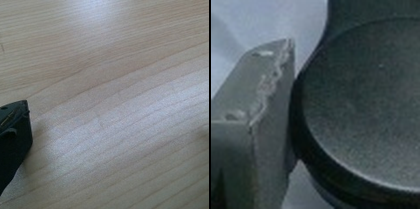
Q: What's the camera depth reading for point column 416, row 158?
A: Estimated at 3.2 inches.
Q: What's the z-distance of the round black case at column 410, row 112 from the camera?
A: Approximately 3.4 inches.
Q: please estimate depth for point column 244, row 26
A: That's 6.3 inches.
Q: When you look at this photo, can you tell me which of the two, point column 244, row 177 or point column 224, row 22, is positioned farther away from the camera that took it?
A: Point column 224, row 22 lies farther out.
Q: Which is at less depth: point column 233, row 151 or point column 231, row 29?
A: point column 233, row 151
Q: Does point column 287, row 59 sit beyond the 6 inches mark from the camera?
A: Nope
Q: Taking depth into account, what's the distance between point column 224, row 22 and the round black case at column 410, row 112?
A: Looks like 3.7 inches.
